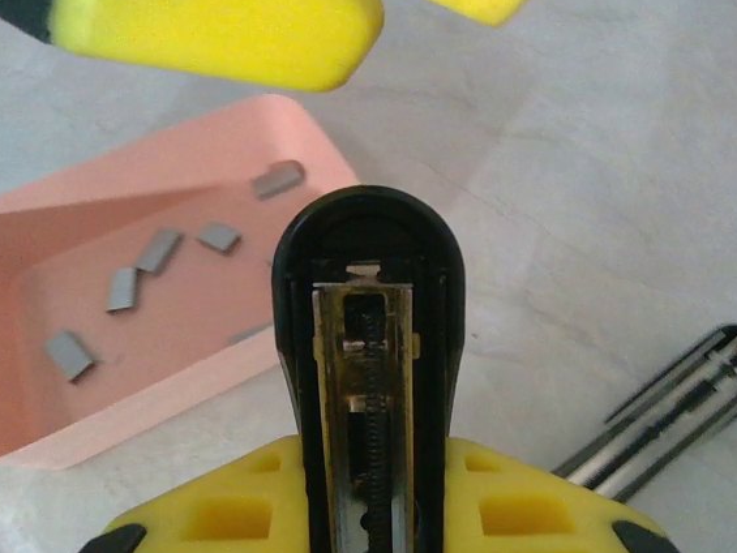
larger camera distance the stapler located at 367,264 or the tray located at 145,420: The tray.
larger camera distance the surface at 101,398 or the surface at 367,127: The surface at 367,127.
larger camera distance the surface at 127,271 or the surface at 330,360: The surface at 127,271.
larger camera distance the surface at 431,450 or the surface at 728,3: The surface at 728,3.
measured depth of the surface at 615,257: 25.0cm.
